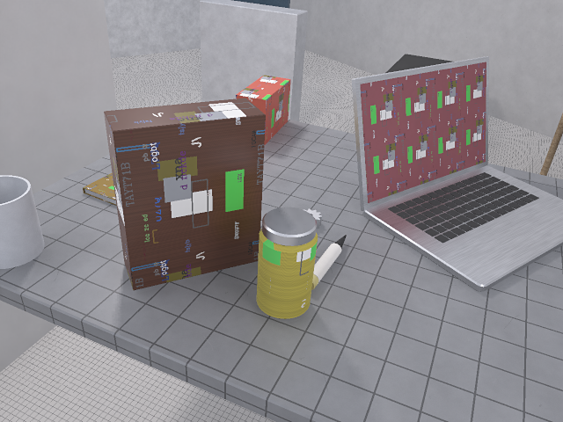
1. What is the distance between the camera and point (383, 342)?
Approximately 0.558 m.
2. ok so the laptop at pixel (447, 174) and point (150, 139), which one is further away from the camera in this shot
My answer is the laptop at pixel (447, 174).
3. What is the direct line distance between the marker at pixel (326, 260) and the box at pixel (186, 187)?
It's about 0.213 m.
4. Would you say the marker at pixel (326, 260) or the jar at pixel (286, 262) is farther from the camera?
The marker, it's more distant.
